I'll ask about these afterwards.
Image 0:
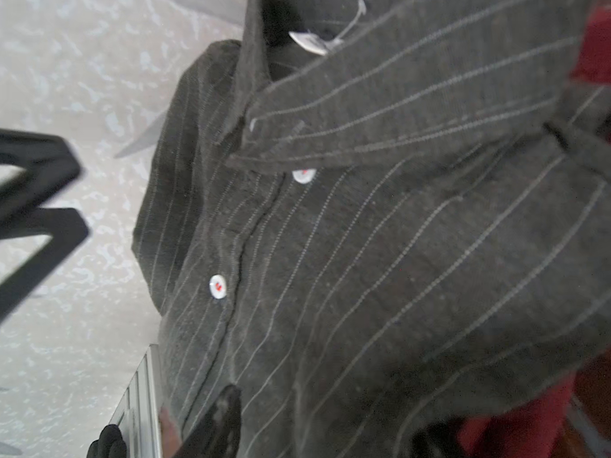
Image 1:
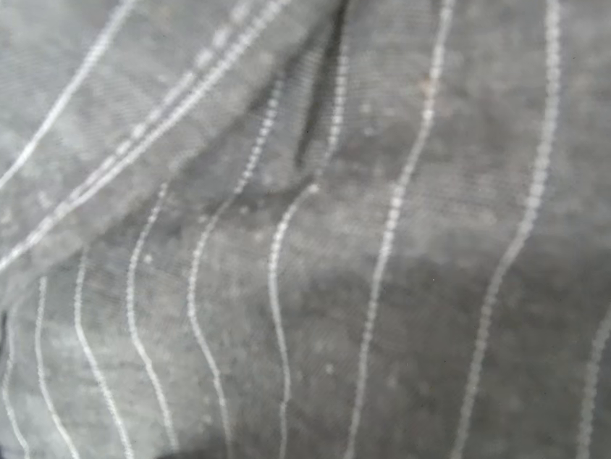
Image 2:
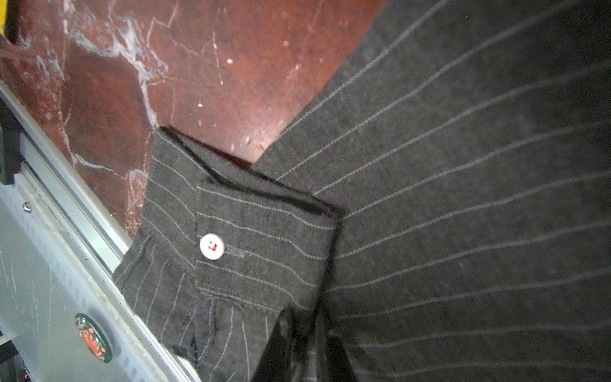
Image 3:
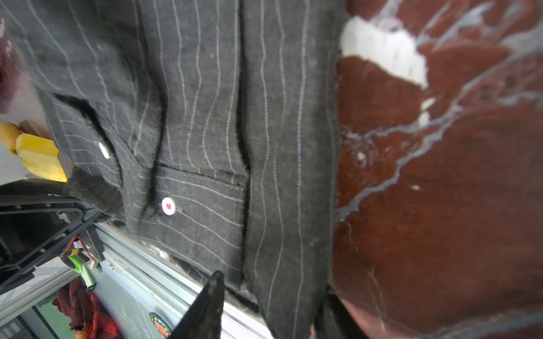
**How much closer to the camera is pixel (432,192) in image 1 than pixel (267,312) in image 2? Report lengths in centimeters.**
3.3 cm

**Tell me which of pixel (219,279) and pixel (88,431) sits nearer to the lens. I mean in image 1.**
pixel (219,279)

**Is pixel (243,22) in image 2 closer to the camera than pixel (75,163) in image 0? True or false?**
true

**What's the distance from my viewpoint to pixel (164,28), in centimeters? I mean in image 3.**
8.2 cm

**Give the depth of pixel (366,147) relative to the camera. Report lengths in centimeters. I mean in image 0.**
9.4 cm

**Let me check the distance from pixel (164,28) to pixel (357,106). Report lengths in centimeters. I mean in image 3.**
8.5 cm

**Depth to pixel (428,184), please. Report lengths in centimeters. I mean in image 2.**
6.7 cm

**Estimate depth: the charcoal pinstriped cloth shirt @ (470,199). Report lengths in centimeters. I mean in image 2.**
6.3 cm

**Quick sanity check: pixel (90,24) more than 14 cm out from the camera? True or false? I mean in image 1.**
false

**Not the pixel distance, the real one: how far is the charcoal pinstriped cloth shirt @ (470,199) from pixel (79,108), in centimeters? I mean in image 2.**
21.1 cm

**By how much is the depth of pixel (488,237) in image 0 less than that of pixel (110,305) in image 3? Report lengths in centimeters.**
42.9 cm

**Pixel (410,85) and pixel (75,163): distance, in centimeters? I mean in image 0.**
11.2 cm

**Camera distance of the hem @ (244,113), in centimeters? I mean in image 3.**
7.5 cm

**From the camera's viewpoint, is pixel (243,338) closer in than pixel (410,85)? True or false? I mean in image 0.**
false

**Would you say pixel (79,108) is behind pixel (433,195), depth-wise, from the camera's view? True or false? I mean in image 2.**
true

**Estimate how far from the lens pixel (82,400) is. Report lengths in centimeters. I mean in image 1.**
9.9 cm

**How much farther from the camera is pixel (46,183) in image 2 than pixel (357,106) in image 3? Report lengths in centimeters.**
12.0 cm

